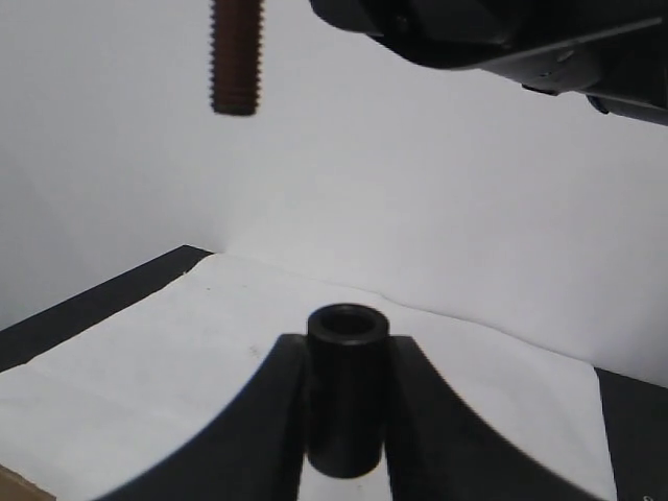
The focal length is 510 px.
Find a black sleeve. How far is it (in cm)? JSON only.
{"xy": [347, 401], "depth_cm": 10.2}
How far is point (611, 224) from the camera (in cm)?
61.9
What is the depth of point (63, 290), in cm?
103.7
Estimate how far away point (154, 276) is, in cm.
76.6
